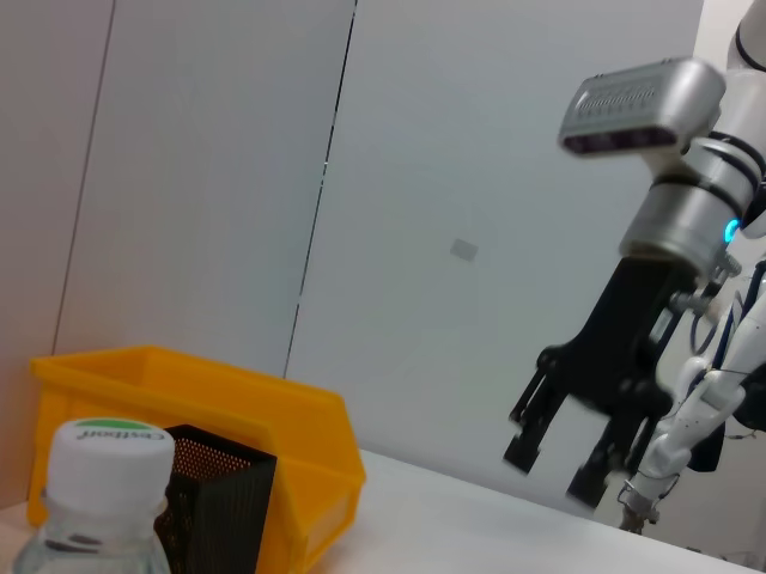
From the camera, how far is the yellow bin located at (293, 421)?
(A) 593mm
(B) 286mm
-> A
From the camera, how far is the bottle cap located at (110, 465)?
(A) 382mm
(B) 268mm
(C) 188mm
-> C
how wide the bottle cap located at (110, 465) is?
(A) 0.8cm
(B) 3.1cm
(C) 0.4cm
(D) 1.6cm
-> B
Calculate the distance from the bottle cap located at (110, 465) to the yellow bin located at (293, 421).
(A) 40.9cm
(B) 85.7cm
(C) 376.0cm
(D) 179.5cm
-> A
